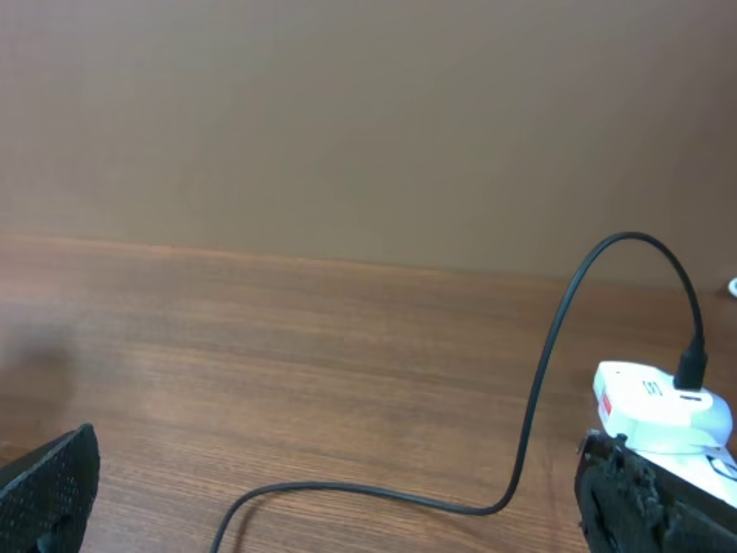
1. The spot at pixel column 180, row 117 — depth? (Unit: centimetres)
60
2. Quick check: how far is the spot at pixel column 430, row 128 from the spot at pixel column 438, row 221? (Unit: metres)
0.11
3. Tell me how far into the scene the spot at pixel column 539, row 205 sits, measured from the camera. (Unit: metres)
0.58
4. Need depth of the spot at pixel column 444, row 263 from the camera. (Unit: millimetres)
630
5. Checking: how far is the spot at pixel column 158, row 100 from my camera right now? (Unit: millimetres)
594
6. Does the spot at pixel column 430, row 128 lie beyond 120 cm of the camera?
No
